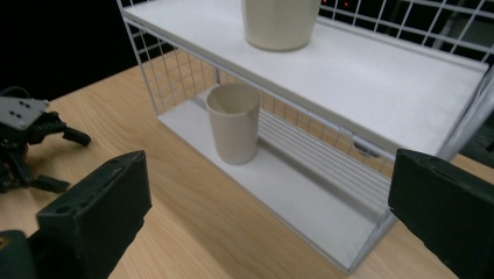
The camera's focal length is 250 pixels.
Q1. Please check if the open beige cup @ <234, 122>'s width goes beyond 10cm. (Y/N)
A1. N

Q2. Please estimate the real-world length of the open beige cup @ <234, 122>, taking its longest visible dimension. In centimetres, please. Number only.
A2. 11.9

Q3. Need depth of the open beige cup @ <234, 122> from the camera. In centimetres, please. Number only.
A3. 31.8

